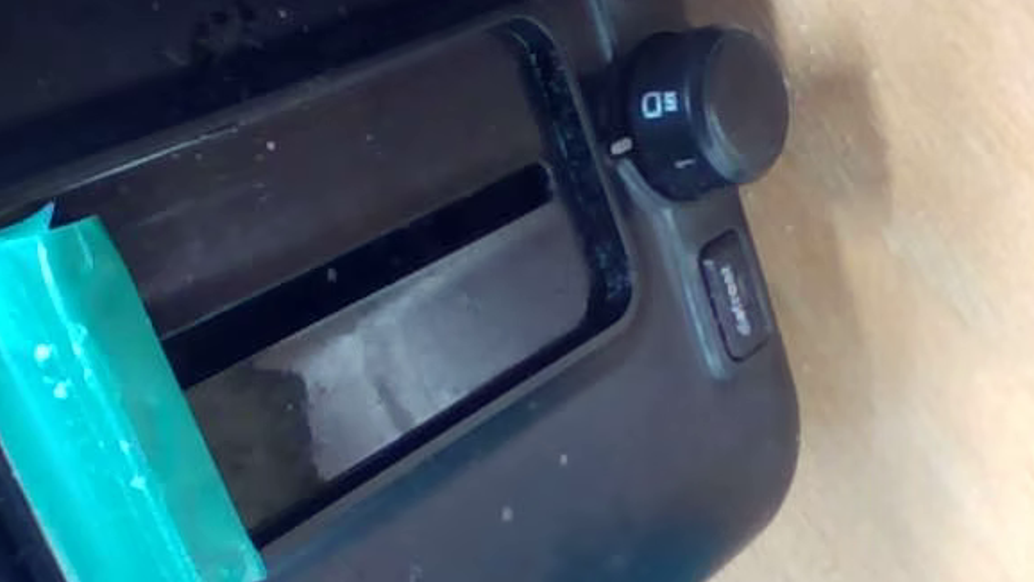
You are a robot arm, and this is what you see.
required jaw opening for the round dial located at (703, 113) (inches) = 1.4
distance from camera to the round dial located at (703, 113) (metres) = 0.263
